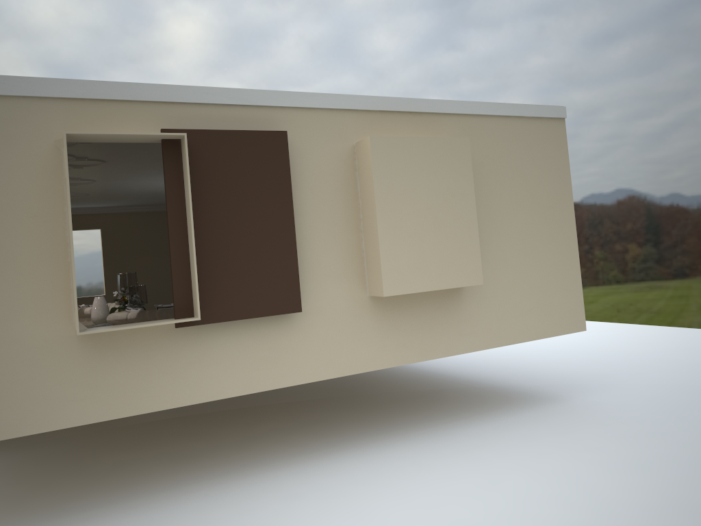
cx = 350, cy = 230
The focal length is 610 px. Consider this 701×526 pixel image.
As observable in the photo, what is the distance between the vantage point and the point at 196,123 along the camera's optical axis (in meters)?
4.74

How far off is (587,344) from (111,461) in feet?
23.7

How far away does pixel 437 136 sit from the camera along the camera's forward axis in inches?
227

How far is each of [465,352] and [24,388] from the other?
366cm

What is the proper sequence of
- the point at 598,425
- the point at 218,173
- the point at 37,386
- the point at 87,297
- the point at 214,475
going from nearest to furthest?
the point at 37,386 < the point at 218,173 < the point at 214,475 < the point at 598,425 < the point at 87,297

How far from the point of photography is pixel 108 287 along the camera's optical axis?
1222cm

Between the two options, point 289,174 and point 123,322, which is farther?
point 123,322

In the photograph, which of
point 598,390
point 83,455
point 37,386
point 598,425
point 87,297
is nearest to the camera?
point 37,386

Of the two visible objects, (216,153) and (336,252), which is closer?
(216,153)

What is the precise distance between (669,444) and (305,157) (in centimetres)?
376

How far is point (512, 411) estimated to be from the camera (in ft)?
20.4

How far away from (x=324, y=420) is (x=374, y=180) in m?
2.85

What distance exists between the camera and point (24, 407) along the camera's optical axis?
4.07 meters

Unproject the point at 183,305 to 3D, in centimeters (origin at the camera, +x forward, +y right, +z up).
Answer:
(446, -123, -55)

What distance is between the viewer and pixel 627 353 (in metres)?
8.69

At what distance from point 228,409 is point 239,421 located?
25.2 inches

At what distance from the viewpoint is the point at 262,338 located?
4.84 meters

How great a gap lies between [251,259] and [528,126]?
10.9ft

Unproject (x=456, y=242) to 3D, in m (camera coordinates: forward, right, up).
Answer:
(5.43, 0.95, -0.10)

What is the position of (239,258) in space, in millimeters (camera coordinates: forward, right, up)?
(4680, -853, -216)

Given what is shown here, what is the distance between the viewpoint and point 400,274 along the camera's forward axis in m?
5.14

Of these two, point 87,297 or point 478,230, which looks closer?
point 478,230

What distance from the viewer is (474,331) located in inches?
228
